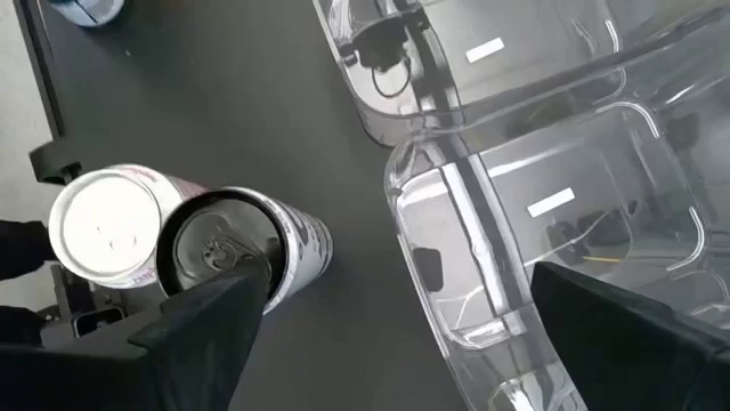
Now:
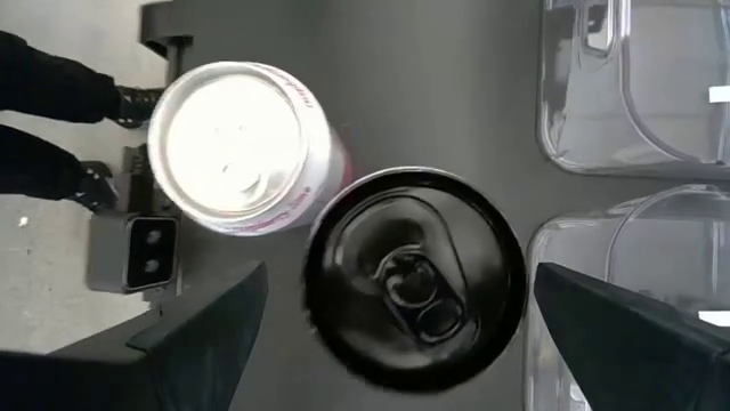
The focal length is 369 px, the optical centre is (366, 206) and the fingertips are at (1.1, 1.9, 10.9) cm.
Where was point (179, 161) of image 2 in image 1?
[78, 250]
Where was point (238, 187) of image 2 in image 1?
[125, 251]
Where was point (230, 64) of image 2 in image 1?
[91, 174]
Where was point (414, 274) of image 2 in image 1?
[221, 251]
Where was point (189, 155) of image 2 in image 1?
[85, 243]
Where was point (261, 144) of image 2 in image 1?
[130, 217]
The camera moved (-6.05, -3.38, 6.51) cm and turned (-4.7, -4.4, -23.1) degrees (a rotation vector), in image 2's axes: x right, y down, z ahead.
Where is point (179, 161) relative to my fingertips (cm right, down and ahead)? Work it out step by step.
In image 1: (78, 250)
Lens distortion: small
With the camera's turn undone = (78, 250) rotated by (4.7, 4.4, 23.1) degrees = (130, 114)
Parallax in x = 130 - 179 = -49 px
Pixels from centre = 130 - 366 = -236 px
Depth = (focal length · move right - pixels from centre · move ahead) / parallax = (369 · (-6.05) - (-236) · 6.51) / (-49) = (-2232.45 - (-1536.36)) / (-49) = -696.09 / (-49) = 14.2 cm
Right of the camera = (x - centre x) · depth / focal length = (179 - 366) · 14.2 / 369 = -7.2 cm
Down from the camera = (y - centre y) · depth / focal length = (161 - 206) · 14.2 / 369 = -1.7 cm
From the fingertips = (right, down, depth) - fingertips = (-7.2, -1.7, 14.2) - (1.1, 1.9, 10.9) = (-8.3, -3.6, 3.3) cm
Would closing now pinch that exact spot? no
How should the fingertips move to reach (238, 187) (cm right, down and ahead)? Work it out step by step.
In image 1: (125, 251)
Lens distortion: small
With the camera's turn undone = (125, 251) rotated by (4.7, 4.4, 23.1) degrees = (170, 132)
Parallax in x = 170 - 238 = -68 px
Pixels from centre = 170 - 366 = -196 px
Depth = (focal length · move right - pixels from centre · move ahead) / parallax = (369 · (-6.05) - (-196) · 6.51) / (-68) = (-2232.45 - (-1275.96)) / (-68) = -956.49 / (-68) = 14.1 cm
Right of the camera = (x - centre x) · depth / focal length = (238 - 366) · 14.1 / 369 = -4.9 cm
Down from the camera = (y - centre y) · depth / focal length = (187 - 206) · 14.1 / 369 = -0.7 cm
From the fingertips = (right, down, depth) - fingertips = (-4.9, -0.7, 14.1) - (1.1, 1.9, 10.9) = (-6.0, -2.6, 3.2) cm
Would closing now pinch that exact spot? no
